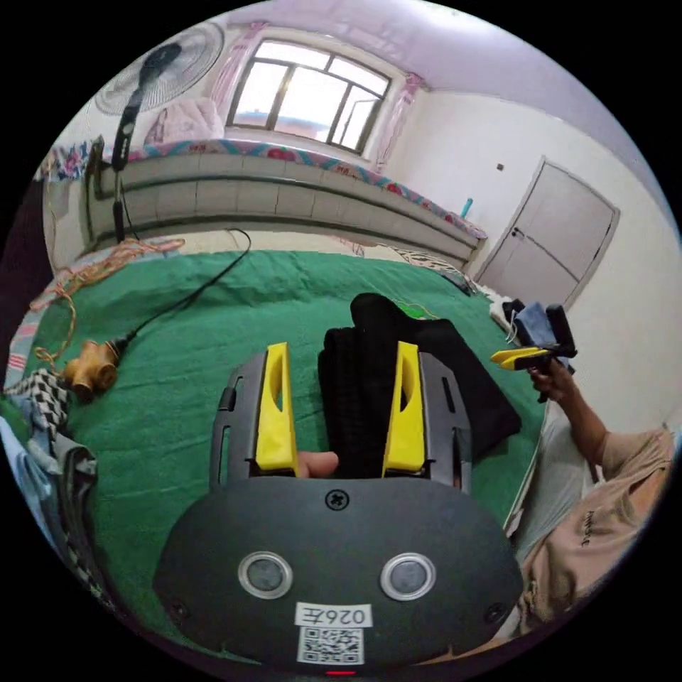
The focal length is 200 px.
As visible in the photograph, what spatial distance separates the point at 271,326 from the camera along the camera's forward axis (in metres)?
0.340

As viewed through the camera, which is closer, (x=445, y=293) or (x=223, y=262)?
(x=223, y=262)

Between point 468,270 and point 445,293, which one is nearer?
point 445,293

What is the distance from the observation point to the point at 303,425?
236mm

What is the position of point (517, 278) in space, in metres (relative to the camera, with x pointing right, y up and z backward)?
(2.083, 0.836, -1.785)

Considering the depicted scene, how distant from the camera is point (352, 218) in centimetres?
127.0

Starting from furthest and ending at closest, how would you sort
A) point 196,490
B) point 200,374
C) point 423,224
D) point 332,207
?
point 423,224, point 332,207, point 200,374, point 196,490

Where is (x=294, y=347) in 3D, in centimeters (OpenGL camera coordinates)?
(-8.1, 0.0, -31.7)

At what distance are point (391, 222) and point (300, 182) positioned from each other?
80.8 centimetres

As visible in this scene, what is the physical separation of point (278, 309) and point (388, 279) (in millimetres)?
374

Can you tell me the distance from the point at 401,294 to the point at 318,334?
34.1cm

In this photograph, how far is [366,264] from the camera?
60.5cm

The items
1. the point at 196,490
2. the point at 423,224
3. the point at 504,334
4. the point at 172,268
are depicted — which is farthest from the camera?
the point at 423,224

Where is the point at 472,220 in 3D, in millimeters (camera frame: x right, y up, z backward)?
(1722, 1706, -2042)

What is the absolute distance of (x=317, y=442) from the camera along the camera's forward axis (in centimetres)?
22.7

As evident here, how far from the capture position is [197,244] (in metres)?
0.455

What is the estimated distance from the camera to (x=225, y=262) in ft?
1.284

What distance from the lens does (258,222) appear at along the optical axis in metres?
1.028

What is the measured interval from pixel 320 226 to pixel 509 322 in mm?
1270

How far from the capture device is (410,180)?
2550 mm

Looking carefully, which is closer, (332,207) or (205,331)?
(205,331)

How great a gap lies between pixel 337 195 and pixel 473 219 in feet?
7.026

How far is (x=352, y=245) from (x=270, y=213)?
2.232 feet
